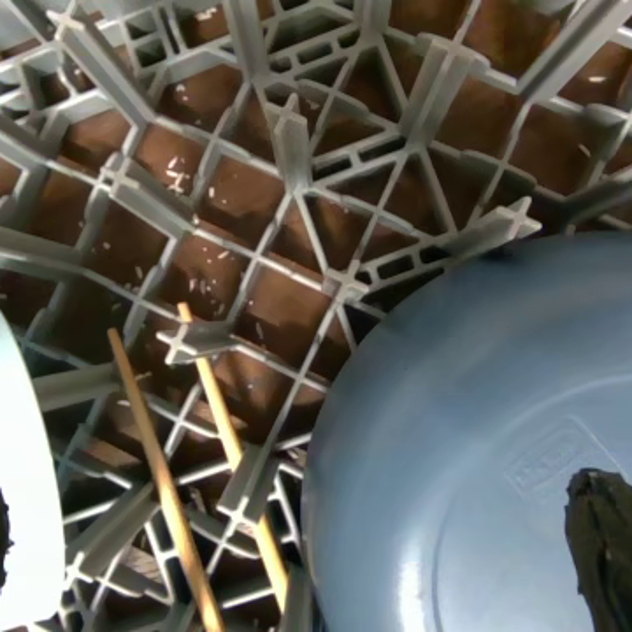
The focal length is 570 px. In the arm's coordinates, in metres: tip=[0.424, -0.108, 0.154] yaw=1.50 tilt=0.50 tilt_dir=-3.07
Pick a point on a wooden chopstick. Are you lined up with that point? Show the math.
Wooden chopstick: at (151, 448)
Where the gripper would land: (302, 419)
Offset right in the image ≈ -0.063 m
Offset up in the image ≈ -0.013 m
Image right, in the arm's axes = (cos(yaw), sin(yaw)) = (cos(1.50), sin(1.50)) = (0.071, 0.997)
Image up, in the arm's axes = (-sin(yaw), cos(yaw)) = (-0.997, 0.071)
Move = offset right × image right + offset up × image up = -0.063 × (0.071, 0.997) + (-0.013) × (-0.997, 0.071) = (0.008, -0.064) m
New position = tip + move = (0.424, -0.108) + (0.008, -0.064) = (0.432, -0.172) m
Distance to move = √(0.008² + (-0.064)²) = 0.064 m
Lined up (within 0.02 m)? 0.064 ≥ 0.02, so no
